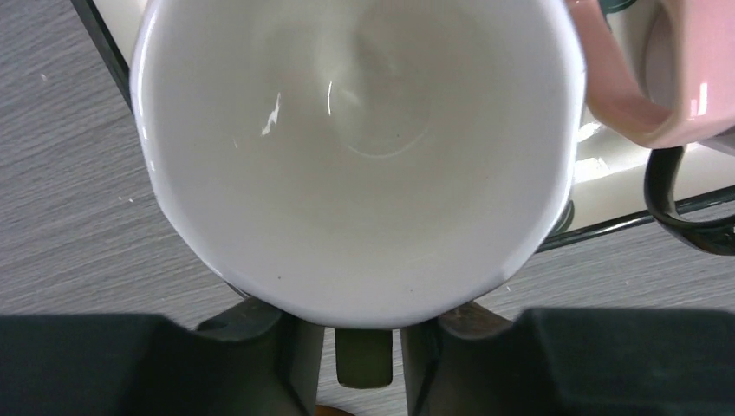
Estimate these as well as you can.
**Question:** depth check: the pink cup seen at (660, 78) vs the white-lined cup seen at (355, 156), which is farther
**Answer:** pink cup

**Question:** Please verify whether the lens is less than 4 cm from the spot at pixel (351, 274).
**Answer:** no

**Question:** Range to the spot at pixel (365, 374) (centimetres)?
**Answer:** 10.3

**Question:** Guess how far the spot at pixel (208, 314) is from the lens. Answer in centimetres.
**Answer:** 23.0

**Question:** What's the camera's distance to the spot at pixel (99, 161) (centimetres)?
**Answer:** 20.2

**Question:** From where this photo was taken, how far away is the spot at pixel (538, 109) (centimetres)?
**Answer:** 7.4

